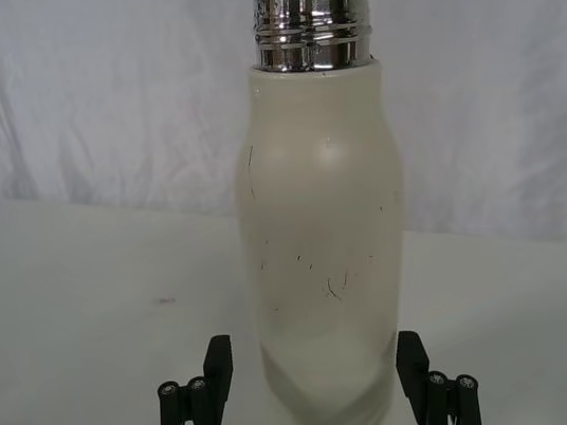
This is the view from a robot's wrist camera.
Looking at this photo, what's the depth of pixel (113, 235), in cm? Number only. 52.0
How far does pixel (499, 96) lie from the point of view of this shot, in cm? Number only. 41.8
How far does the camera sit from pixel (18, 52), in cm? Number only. 60.7
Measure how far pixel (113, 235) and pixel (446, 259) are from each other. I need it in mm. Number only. 390
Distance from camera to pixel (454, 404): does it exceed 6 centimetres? Yes.
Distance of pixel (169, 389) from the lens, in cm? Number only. 14.7
